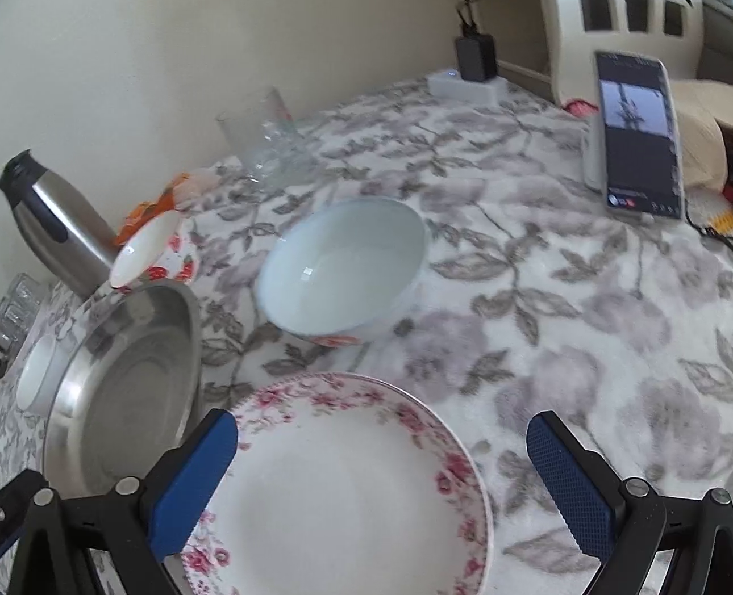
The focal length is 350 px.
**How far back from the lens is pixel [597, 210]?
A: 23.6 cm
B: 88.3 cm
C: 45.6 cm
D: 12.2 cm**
A

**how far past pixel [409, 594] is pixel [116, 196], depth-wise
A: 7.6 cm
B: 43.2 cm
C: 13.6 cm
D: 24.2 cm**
B

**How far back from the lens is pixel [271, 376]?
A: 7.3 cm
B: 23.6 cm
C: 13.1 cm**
B

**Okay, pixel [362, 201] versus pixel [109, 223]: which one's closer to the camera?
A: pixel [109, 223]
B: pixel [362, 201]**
B

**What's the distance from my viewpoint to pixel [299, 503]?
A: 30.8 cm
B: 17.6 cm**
B

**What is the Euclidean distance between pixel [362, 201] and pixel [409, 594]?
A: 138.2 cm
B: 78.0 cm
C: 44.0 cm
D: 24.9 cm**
D

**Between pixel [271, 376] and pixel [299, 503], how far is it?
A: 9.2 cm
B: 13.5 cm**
A

